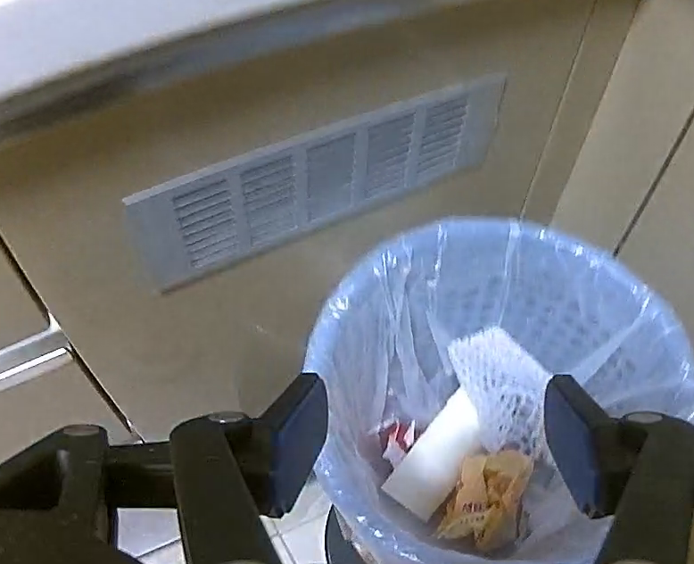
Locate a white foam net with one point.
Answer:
[500,377]

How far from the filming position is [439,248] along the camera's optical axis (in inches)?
17.15

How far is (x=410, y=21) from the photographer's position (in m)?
0.305

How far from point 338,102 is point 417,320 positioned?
0.638ft

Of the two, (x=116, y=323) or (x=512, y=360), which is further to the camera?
(x=512, y=360)

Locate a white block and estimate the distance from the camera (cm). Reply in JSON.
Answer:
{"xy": [432, 454], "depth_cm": 51.2}

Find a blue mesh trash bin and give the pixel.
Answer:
[624,311]

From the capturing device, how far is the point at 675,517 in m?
0.069

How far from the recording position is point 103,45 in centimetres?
21.4

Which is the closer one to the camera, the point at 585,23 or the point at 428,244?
the point at 585,23

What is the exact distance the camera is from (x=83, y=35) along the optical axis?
206 mm

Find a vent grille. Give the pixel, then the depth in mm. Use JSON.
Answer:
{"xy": [315, 179], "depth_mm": 369}

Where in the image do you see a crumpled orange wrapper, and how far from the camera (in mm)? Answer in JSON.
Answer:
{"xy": [493, 493], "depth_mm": 491}

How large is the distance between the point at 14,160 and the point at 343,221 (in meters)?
0.214

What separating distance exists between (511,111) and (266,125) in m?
0.173

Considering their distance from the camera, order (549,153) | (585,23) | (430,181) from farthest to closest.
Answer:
(549,153), (430,181), (585,23)

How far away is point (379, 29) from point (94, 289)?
0.672 feet

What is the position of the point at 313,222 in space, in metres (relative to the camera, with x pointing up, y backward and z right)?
(0.036, -0.403, -0.021)

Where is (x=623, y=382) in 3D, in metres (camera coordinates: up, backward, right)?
(-0.073, -0.431, 0.190)

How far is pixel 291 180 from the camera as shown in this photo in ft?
1.184

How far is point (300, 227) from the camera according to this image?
399 millimetres

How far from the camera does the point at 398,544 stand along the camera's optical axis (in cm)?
33.2
